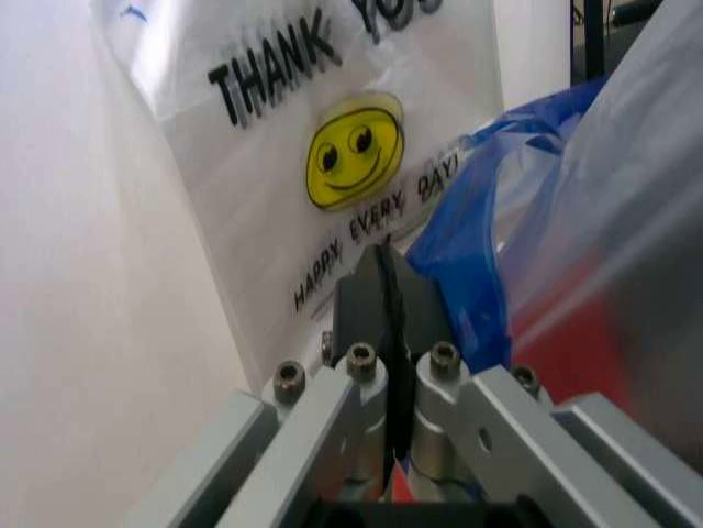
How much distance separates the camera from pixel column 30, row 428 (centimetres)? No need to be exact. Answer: 26 cm
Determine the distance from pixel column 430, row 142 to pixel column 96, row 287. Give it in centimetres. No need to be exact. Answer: 31 cm
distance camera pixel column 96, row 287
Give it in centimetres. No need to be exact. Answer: 27 cm
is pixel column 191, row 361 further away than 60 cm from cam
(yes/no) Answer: No
